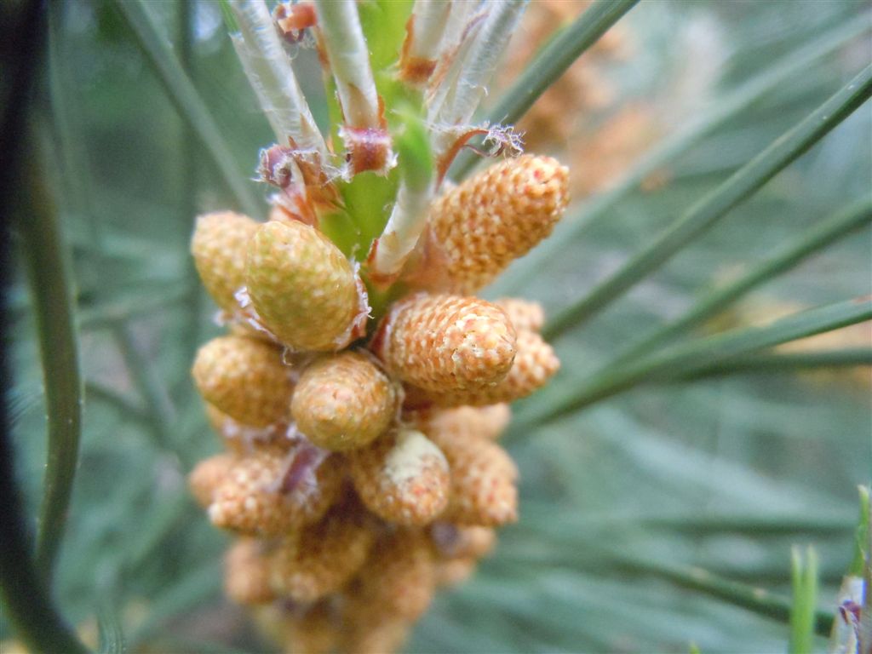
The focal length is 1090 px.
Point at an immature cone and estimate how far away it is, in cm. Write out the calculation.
Position in the image: (496, 219)
Endpoints: (429, 285), (558, 163)
Apparent size = sqrt((558 - 429)^2 + (285 - 163)^2) = 178 px
Physical size ≈ 1.2 cm
Depth = focal length * physical size / apparent size = 1090 * 1.2 / 178 = 7.3 cm
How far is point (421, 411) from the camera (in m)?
0.083
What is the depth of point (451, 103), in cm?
7.0
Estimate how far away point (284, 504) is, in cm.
8.1
